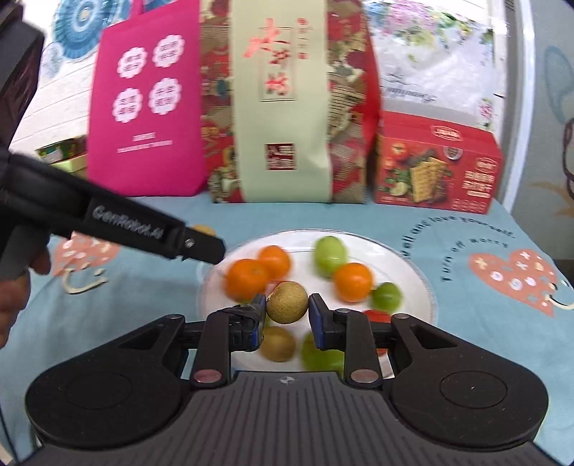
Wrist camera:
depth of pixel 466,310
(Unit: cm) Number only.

21.2

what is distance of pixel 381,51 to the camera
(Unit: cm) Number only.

41.6

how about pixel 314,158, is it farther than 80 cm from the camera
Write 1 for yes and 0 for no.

0

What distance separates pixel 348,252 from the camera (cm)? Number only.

25.7

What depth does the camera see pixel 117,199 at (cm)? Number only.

7.6

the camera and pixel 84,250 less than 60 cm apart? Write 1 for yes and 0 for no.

1

